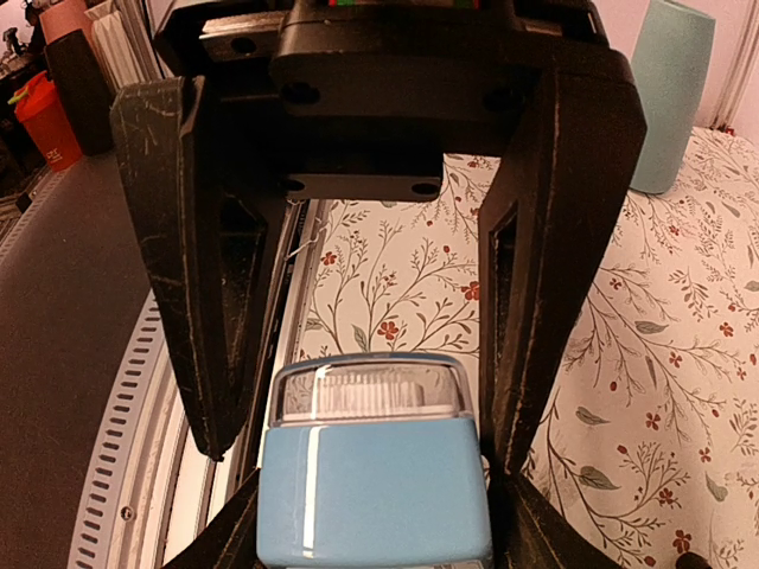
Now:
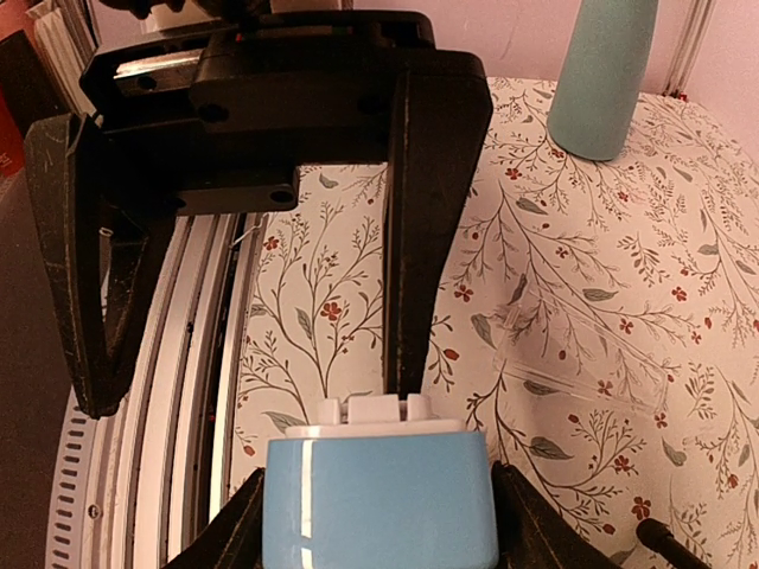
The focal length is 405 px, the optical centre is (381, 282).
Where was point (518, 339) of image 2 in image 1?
[572, 369]
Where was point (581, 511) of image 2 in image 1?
[625, 542]
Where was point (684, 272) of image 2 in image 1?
[732, 307]
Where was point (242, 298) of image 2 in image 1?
[296, 311]
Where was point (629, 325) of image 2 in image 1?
[678, 359]
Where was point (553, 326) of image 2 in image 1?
[605, 357]
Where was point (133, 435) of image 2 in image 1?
[175, 440]
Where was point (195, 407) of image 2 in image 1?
hidden
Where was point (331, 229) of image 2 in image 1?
[389, 248]
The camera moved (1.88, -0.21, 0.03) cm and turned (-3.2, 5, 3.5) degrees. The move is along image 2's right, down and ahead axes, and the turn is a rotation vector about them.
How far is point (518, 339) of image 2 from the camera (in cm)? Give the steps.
Same point in image 1: (572, 369)
Lens distortion: too large to triangulate
Estimated depth ≈ 28.8 cm
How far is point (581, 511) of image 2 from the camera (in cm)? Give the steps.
Same point in image 1: (625, 542)
Lens distortion: too large to triangulate
Estimated depth ≈ 21.1 cm
